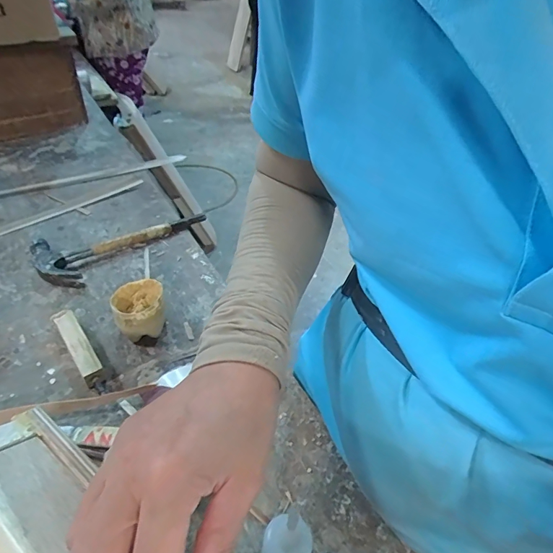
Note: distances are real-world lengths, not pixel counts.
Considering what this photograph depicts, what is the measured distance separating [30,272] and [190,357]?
262mm

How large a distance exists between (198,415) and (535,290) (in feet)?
0.510

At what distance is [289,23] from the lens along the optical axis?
21.7 cm

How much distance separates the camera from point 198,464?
0.175 meters

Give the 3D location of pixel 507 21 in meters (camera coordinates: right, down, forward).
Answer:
(0.075, -0.082, 0.132)

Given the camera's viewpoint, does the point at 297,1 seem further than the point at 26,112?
No

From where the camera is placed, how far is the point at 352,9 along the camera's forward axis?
6.99 inches

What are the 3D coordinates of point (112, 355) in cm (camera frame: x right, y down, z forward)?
(-17.9, 8.6, 44.0)

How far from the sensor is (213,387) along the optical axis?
8.13 inches

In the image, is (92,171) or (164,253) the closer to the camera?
(164,253)

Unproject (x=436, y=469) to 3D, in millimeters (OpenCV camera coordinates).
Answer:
(95, 115, 243)

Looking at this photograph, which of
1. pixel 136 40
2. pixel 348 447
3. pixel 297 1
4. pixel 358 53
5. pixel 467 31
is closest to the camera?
pixel 467 31

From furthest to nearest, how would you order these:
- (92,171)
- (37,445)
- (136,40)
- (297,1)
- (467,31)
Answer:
(136,40) → (92,171) → (37,445) → (297,1) → (467,31)

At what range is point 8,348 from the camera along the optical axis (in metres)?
0.434

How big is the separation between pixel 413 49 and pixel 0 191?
2.341ft

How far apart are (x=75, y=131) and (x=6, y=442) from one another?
77.4cm

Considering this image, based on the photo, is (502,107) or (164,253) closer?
(502,107)

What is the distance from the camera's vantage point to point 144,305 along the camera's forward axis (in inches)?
17.88

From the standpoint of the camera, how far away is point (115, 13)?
143.8 cm

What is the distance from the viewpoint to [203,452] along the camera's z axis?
0.588 feet

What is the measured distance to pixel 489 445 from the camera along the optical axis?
235 mm

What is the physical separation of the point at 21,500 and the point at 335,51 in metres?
0.272

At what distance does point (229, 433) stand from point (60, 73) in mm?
862
